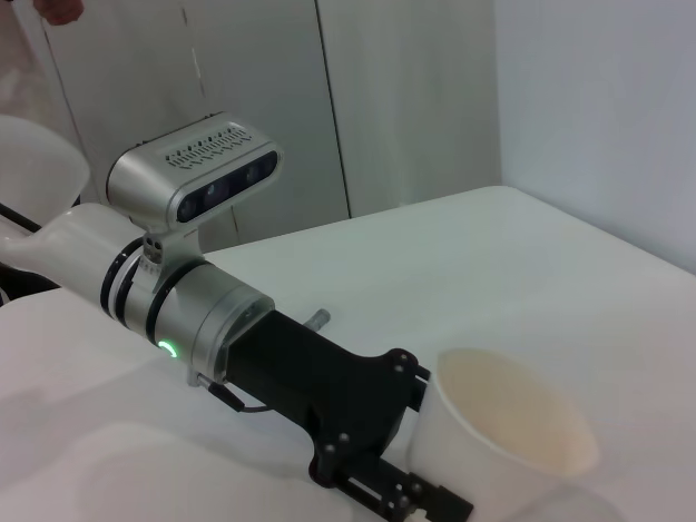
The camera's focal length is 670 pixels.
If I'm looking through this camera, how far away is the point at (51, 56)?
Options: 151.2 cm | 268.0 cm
151.2 cm

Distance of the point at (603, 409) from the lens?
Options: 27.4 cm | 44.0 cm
44.0 cm

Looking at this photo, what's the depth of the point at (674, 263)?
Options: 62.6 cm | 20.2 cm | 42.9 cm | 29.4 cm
62.6 cm

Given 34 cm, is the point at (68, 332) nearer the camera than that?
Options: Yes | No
No

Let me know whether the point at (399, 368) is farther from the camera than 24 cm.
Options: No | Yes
Yes

